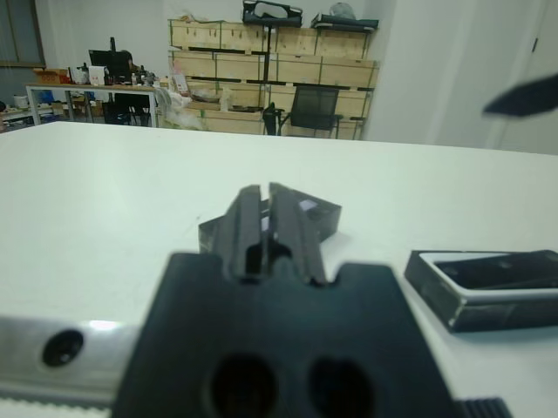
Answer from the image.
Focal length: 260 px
What's the z-distance of the lid located at x=318, y=213 from the camera? Tell me briefly.
Answer:
0.7 feet from the camera.
What's the z-distance of the office chair located at x=313, y=108 from the camera? Tell me briefly.
Answer:
7.5 feet from the camera.
What's the z-distance of the box located at x=453, y=300 from the camera? Tell me briefly.
Answer:
0.4 feet from the camera.
What's the z-distance of the point at x=405, y=219 from the camera? Tell me briefly.
Answer:
0.9 feet from the camera.
What's the z-distance of the point at x=458, y=38 from the camera? Tell me briefly.
Answer:
6.8 feet from the camera.
